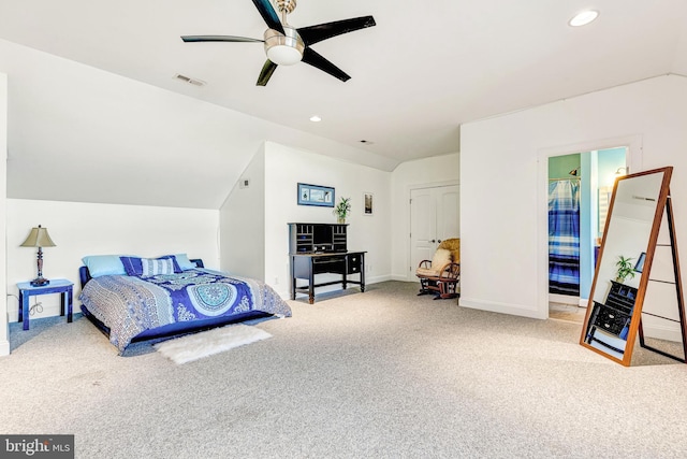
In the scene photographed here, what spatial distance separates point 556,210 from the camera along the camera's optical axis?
5492 millimetres

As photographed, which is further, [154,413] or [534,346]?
[534,346]

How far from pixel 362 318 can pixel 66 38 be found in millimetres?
3950

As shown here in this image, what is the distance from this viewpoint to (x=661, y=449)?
172 cm

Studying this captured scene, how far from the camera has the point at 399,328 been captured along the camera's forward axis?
12.6 ft

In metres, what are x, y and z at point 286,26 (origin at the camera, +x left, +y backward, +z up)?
(0.37, -2.21, 1.32)

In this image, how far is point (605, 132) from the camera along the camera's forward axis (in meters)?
3.80

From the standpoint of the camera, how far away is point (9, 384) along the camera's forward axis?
8.02 feet

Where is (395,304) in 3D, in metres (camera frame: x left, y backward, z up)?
(-0.78, -5.07, -1.12)

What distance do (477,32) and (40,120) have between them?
14.2 ft

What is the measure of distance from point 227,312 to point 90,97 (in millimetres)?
2647

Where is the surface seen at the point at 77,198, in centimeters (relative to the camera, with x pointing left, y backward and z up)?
(364, -466, 43)

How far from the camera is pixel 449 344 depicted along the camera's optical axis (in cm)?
331

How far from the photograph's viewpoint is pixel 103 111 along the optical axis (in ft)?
12.2

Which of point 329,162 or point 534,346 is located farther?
point 329,162

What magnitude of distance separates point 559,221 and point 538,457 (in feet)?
15.5

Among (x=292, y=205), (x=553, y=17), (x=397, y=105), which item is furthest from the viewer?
(x=292, y=205)

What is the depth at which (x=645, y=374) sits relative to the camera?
2609 mm

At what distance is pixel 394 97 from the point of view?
396cm

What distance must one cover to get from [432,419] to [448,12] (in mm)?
2704

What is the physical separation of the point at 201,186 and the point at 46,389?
3.58m

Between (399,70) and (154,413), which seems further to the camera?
(399,70)

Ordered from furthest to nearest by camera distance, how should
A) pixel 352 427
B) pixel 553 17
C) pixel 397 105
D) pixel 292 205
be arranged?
pixel 292 205
pixel 397 105
pixel 553 17
pixel 352 427
